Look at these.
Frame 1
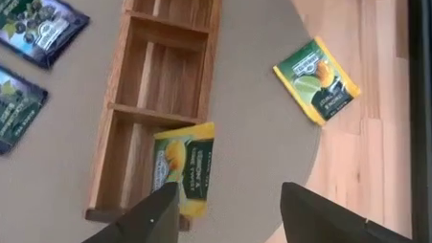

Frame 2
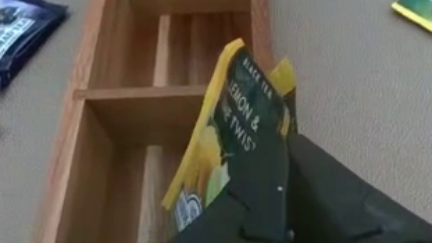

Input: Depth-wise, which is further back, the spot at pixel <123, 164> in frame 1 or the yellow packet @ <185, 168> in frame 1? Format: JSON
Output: {"result": "spot at pixel <123, 164> in frame 1"}
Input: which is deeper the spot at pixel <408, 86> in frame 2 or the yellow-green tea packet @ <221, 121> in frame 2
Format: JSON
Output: {"result": "spot at pixel <408, 86> in frame 2"}
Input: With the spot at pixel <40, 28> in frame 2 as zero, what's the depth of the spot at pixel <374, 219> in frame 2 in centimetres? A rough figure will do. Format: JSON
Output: {"result_cm": -18}
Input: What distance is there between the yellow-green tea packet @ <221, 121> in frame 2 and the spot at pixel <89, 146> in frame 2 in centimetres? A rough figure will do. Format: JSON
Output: {"result_cm": 6}
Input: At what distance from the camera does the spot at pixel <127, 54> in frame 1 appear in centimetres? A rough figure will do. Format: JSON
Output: {"result_cm": 26}
